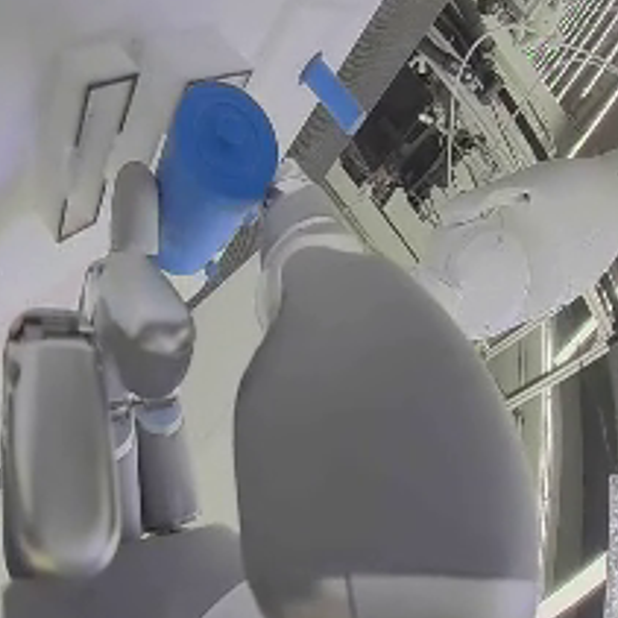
1. ok so the small slotted fixture located at (98,142) and the surface at (423,95), which one is further away from the camera in this shot
The surface at (423,95).
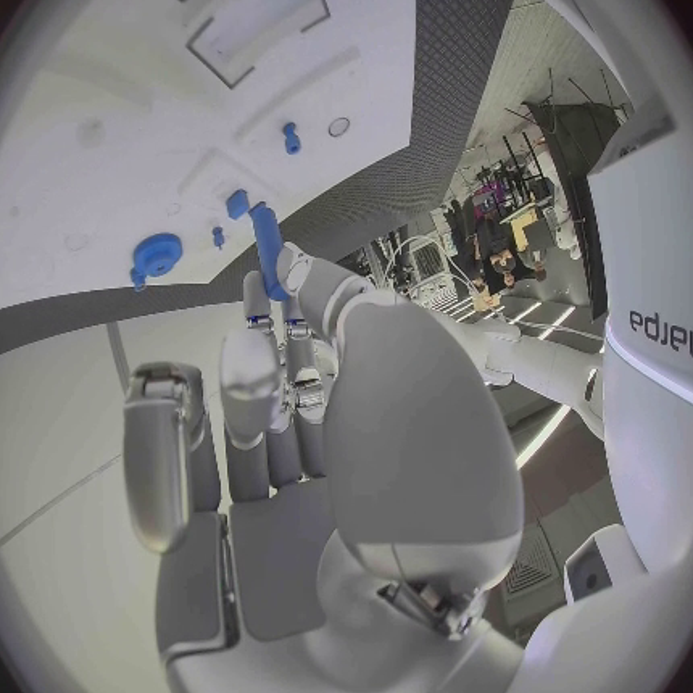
2. ok so the gear located at (157,253) and the surface at (361,105), which one is further away from the camera in this shot
The gear located at (157,253).
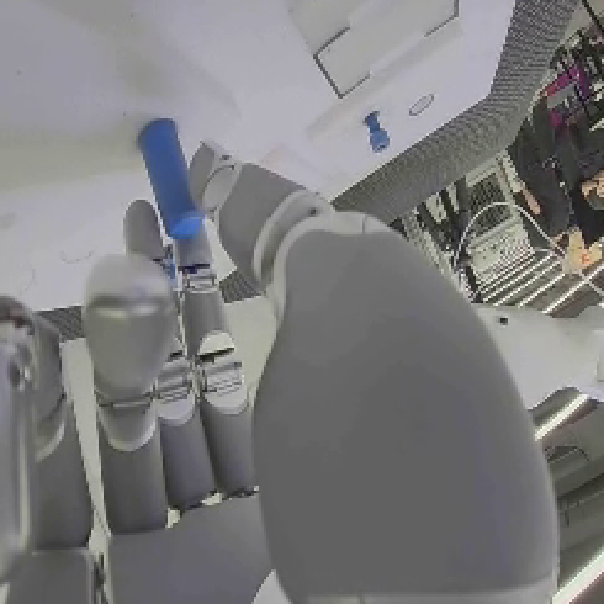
3. ok so the surface at (346,77) and the small blue pin located at (168,178), which one is further away from the camera in this shot
The surface at (346,77).
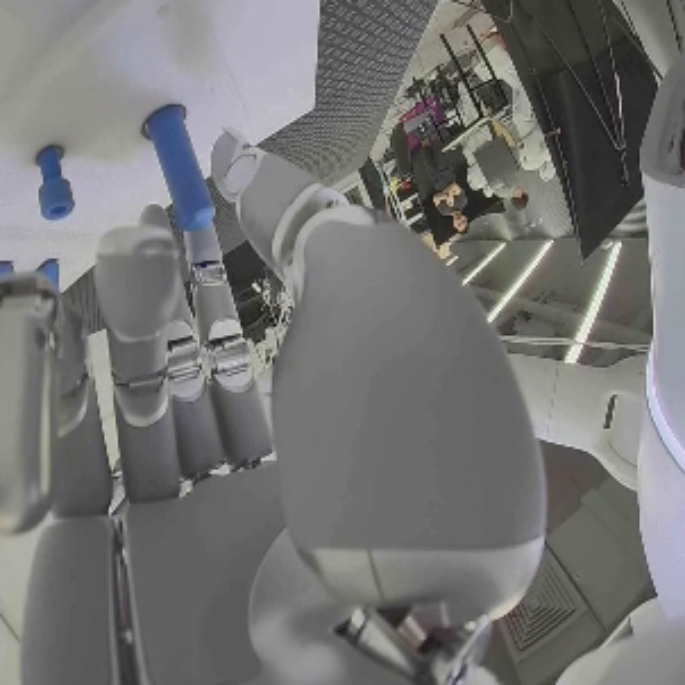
4. ok so the blue peg located at (173,162) and the surface at (60,41), which one is further away from the camera in this shot
The blue peg located at (173,162).
